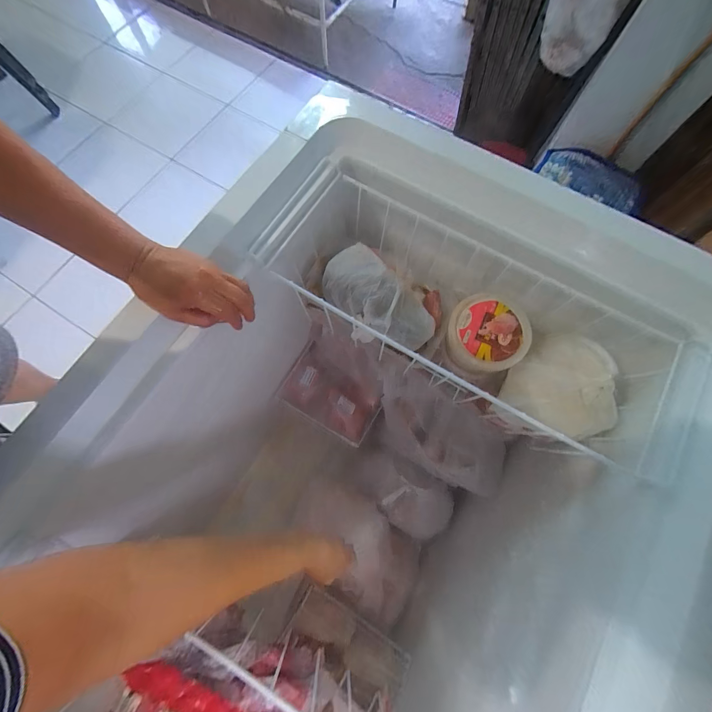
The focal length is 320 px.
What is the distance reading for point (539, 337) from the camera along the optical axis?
1.899 ft

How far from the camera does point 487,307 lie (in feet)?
1.57

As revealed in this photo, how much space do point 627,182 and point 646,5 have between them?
39.8 centimetres

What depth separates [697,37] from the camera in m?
0.86

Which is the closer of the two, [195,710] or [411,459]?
[195,710]

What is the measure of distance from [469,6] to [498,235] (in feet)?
6.97

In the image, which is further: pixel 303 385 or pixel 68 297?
pixel 68 297

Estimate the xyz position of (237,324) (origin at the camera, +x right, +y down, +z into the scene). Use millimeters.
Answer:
(-148, -39, 403)

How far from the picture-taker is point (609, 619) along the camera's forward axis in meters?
0.34

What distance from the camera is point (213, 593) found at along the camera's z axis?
13.34 inches

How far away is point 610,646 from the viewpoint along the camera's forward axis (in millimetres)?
325

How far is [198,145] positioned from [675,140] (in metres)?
1.71

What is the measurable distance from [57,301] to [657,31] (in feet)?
6.92

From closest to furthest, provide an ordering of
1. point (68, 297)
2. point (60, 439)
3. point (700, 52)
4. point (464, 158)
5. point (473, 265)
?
point (60, 439)
point (464, 158)
point (473, 265)
point (700, 52)
point (68, 297)

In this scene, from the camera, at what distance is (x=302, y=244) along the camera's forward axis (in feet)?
1.66

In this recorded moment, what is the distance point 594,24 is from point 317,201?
103.9 cm

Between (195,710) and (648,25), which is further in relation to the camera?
(648,25)

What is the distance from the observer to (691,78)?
806 mm

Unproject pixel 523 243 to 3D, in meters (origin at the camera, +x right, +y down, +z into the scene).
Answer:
(0.239, -0.161, 0.462)

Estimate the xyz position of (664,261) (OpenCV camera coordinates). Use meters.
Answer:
(0.396, -0.122, 0.415)

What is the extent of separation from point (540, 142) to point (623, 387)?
1.15 m

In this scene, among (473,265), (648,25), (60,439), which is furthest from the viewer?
(648,25)

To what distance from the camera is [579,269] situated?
1.480 ft
